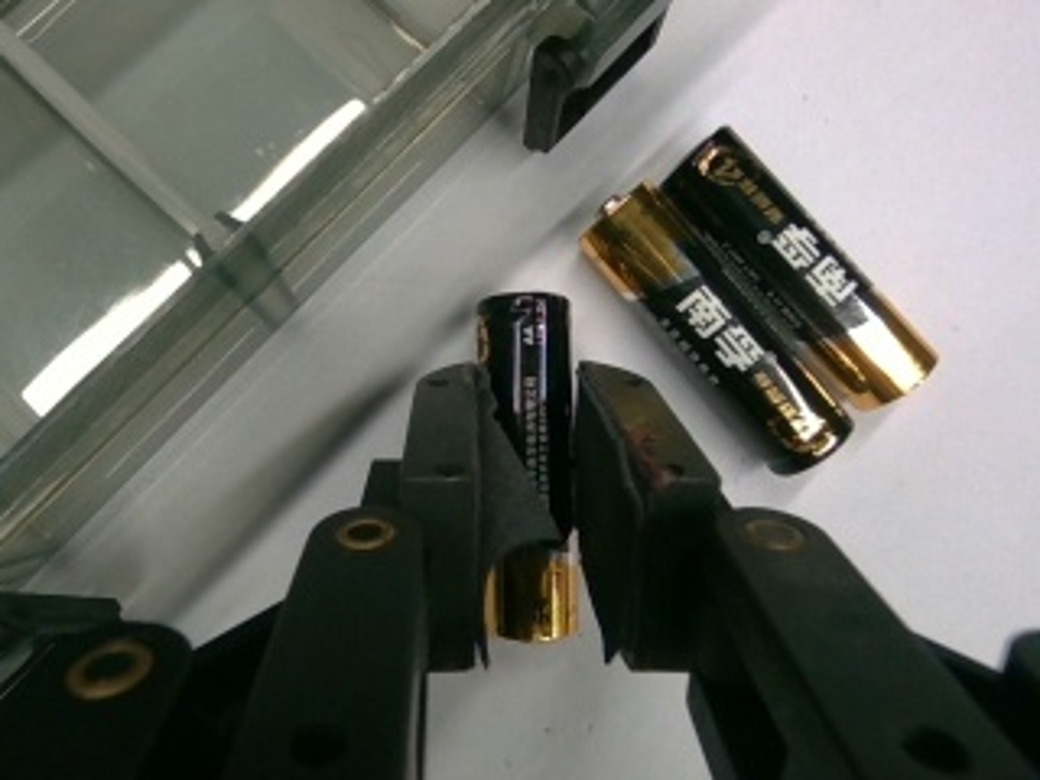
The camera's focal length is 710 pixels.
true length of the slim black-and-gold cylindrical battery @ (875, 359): 4.8 cm
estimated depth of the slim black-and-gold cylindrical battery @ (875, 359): 10.5 cm
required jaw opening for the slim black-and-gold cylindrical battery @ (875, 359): 1.2 cm
